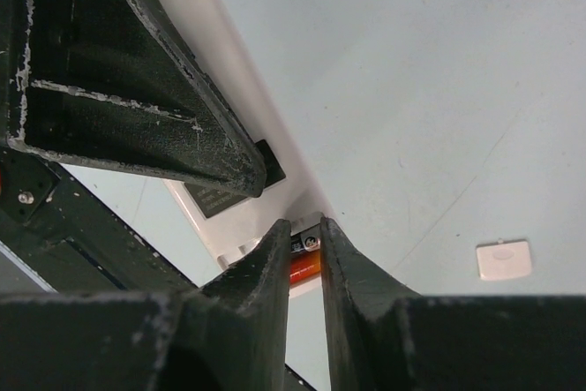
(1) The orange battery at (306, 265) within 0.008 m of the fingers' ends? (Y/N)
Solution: N
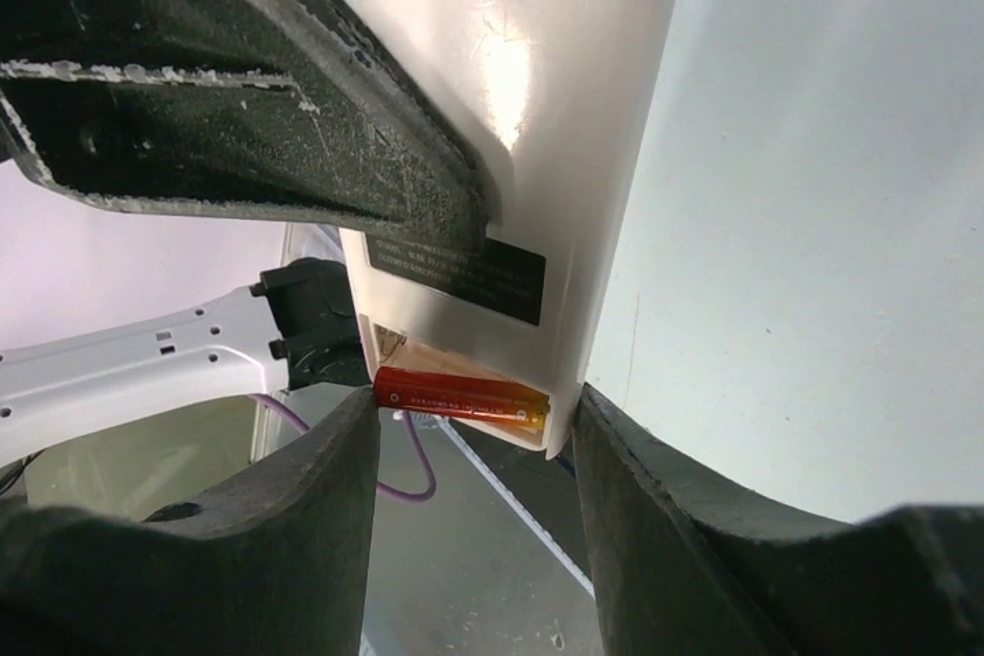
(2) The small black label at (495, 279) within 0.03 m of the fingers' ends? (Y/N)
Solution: N
